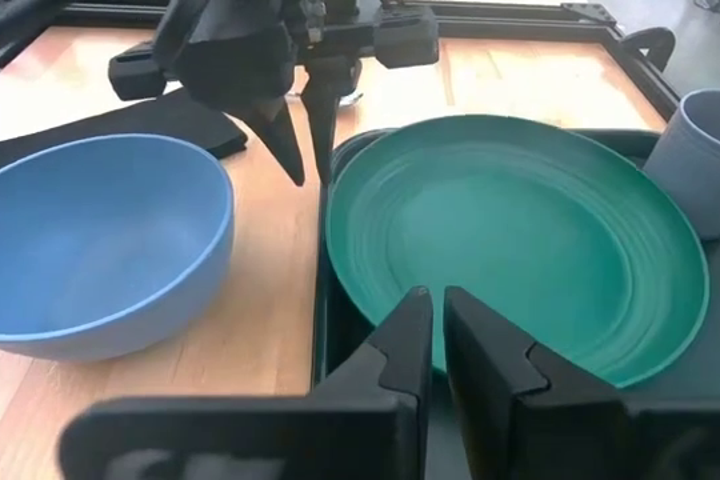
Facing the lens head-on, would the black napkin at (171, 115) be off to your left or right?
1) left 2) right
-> 2
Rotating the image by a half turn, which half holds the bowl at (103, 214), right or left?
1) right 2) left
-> 1
